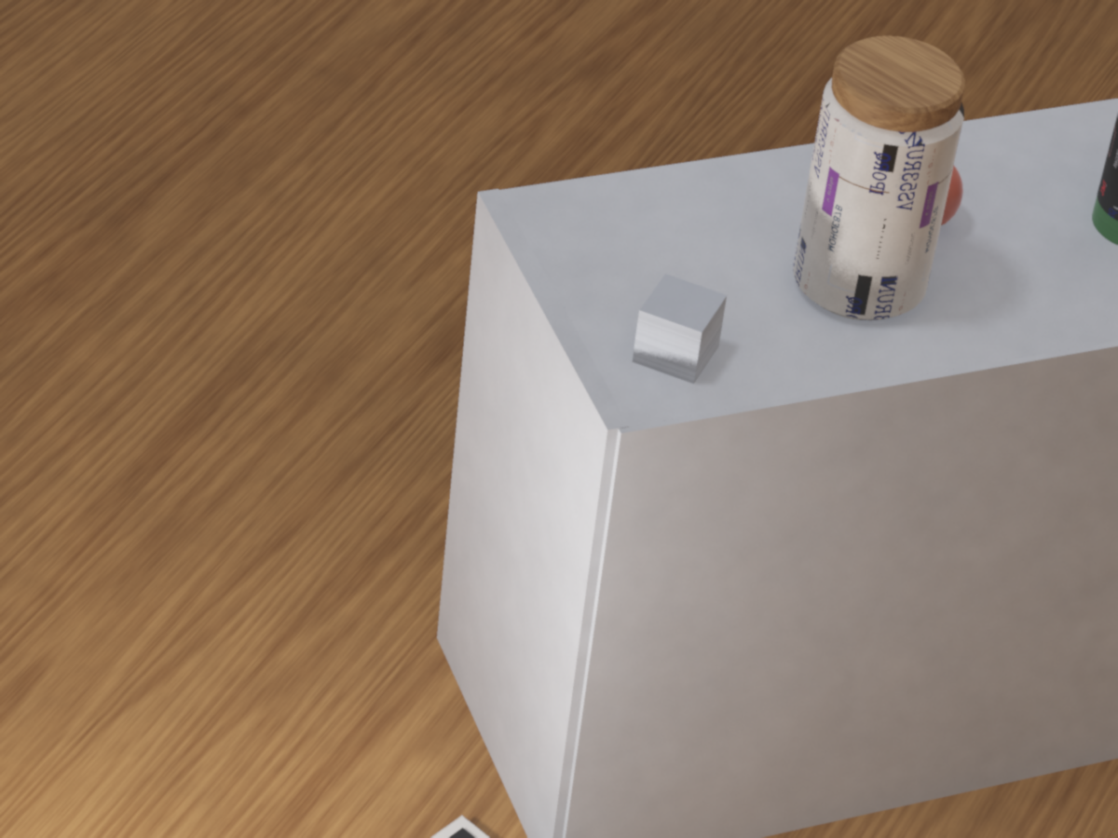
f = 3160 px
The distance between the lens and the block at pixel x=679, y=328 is 1.58 metres.
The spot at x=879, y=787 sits 1.84 metres from the camera.
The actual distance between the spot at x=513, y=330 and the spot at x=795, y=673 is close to 0.25 metres.
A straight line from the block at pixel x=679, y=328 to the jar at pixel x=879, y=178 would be 0.13 metres long.
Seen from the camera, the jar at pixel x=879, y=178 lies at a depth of 1.58 metres.
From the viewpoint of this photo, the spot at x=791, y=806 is 1.82 metres away.
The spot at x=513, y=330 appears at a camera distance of 1.68 metres.
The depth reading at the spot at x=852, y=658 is 1.75 metres.
